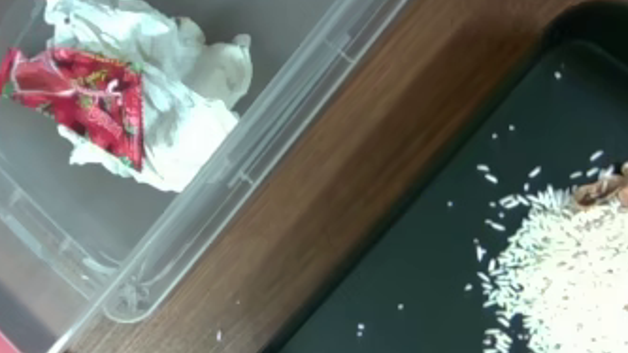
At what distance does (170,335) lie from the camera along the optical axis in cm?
35.5

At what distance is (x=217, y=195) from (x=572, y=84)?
0.18 meters

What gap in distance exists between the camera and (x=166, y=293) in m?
0.35

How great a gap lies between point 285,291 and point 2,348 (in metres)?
0.15

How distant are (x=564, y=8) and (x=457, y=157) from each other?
0.285 feet

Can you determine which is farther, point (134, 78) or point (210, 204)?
point (210, 204)

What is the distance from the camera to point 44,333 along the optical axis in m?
0.29

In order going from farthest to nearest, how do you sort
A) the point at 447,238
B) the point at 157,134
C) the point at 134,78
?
the point at 447,238 → the point at 157,134 → the point at 134,78

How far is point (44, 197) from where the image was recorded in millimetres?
360

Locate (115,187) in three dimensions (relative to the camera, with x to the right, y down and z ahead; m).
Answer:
(-0.118, 0.007, 0.352)

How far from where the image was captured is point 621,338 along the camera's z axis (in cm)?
31.6

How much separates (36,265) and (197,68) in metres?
0.16

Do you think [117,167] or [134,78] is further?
[117,167]

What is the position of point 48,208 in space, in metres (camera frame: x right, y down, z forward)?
(-0.165, 0.020, 0.360)

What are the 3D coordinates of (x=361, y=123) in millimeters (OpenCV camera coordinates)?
(23, -28, 334)

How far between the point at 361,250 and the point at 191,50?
13.9cm

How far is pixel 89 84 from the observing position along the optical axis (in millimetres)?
302

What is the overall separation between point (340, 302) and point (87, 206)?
0.521 ft

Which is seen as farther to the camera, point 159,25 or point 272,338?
point 272,338

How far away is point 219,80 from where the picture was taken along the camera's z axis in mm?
315

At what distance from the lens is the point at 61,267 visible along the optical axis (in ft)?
1.17

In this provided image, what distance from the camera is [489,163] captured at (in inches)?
12.75

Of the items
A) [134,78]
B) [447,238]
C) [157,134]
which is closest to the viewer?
[134,78]
